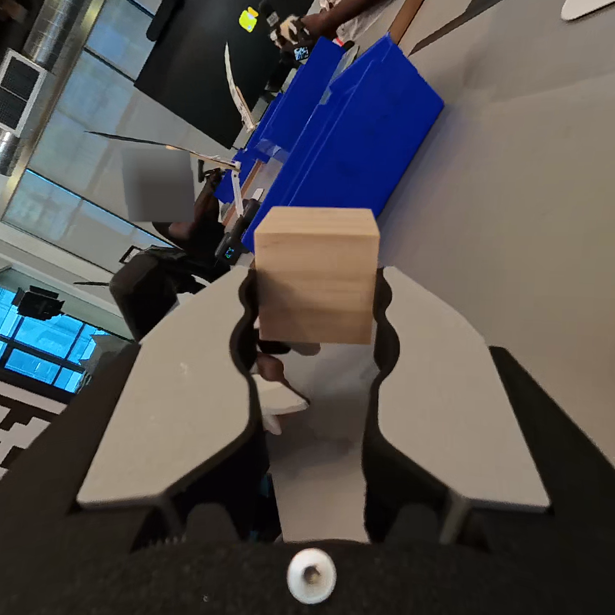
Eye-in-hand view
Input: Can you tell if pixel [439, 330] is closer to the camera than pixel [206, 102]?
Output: Yes.
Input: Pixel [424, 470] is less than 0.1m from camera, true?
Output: Yes.
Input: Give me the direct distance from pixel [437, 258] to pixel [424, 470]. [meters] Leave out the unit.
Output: 0.289
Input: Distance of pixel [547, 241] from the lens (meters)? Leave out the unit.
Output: 0.237
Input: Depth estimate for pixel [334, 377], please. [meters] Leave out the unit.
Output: 0.385
